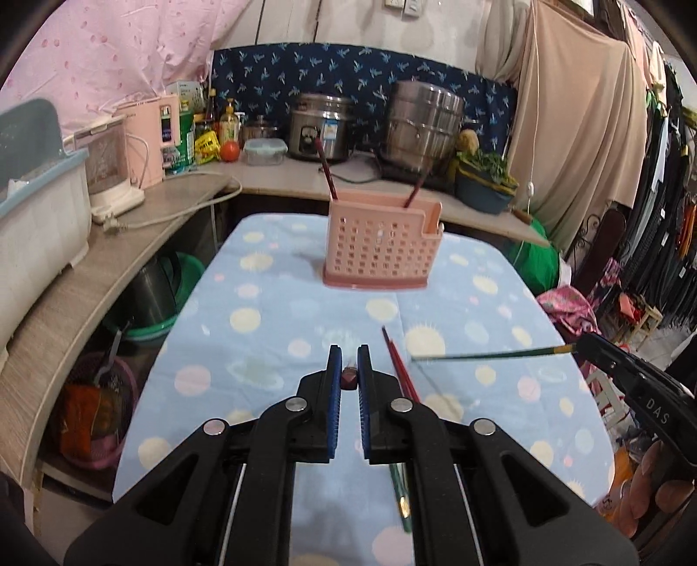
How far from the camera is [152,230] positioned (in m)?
0.381

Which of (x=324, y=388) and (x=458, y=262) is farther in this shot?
(x=458, y=262)

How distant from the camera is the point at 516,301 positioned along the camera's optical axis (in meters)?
0.482

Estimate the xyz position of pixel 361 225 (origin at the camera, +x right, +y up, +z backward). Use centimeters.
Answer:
(1.8, 8.1, -37.9)

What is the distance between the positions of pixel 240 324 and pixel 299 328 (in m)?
0.084

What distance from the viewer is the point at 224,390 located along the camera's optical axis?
0.266 metres

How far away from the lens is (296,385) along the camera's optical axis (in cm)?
29.1

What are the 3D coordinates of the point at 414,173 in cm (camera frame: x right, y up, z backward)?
(22.4, 37.5, -85.4)

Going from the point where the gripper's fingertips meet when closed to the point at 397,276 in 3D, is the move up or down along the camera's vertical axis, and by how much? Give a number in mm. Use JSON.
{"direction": "up", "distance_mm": 45}

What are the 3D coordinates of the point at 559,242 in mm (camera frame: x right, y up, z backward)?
(1150, 220, -1124)

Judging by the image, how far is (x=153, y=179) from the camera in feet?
1.786

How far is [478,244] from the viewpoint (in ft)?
2.209

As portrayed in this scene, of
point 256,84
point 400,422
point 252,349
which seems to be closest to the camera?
point 400,422

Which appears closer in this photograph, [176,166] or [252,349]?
[252,349]

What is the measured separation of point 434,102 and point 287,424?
0.919 meters

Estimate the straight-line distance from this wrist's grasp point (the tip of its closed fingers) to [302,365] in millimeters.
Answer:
205

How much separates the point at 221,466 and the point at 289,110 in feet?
4.321

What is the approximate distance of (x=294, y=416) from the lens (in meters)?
0.069

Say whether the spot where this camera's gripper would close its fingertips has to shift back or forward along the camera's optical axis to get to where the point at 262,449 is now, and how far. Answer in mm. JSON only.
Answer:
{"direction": "back", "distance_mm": 77}

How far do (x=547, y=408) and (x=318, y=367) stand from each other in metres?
0.343

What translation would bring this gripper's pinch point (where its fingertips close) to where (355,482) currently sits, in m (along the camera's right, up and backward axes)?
(0.006, -0.162, -0.080)

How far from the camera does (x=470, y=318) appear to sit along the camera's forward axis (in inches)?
16.52

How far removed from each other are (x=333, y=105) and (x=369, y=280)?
71.5cm

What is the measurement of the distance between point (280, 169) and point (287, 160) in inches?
4.94

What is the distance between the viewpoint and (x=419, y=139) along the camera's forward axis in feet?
2.521

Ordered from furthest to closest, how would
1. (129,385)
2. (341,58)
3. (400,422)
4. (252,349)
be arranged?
(341,58)
(129,385)
(252,349)
(400,422)

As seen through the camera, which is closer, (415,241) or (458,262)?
(415,241)
